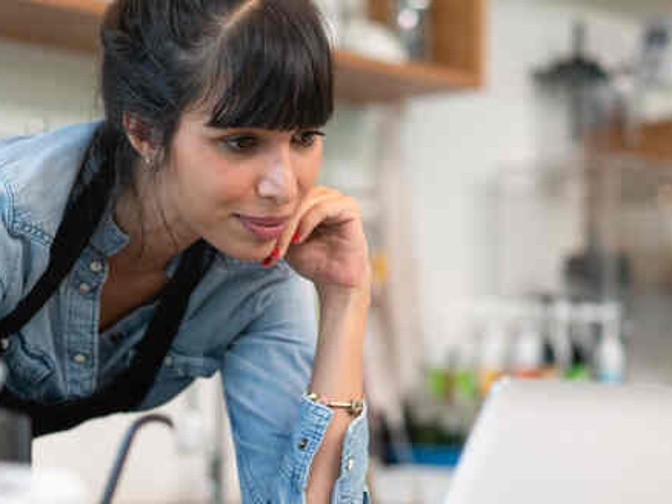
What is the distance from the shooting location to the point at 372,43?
9.86 ft

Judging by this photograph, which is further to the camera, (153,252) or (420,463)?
(420,463)

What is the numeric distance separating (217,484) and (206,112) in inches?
62.0

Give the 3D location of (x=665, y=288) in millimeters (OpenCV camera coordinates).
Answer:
(838, 92, 3663)

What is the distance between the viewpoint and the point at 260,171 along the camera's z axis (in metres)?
1.43

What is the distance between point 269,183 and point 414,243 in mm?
1971

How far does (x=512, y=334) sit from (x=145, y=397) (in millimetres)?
1825

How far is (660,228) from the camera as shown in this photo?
141 inches

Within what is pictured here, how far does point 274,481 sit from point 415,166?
6.37ft

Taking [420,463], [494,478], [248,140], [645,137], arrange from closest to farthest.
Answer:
[494,478]
[248,140]
[420,463]
[645,137]

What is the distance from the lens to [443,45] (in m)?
3.18

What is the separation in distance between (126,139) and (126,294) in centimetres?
18

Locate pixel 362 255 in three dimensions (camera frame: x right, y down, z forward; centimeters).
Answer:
(3, 0, 162)

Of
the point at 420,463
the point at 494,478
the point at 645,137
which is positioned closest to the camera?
the point at 494,478

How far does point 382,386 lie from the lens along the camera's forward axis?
3220 millimetres

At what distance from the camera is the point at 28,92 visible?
2.86 m

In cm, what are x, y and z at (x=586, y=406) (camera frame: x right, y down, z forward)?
(17, 10, 95)

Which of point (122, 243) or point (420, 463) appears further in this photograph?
point (420, 463)

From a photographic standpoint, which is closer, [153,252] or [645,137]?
[153,252]

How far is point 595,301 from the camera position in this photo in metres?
3.50

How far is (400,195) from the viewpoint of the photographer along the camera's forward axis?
3341 millimetres

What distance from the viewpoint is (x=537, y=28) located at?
375 centimetres

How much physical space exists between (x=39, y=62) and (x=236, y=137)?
1568 millimetres
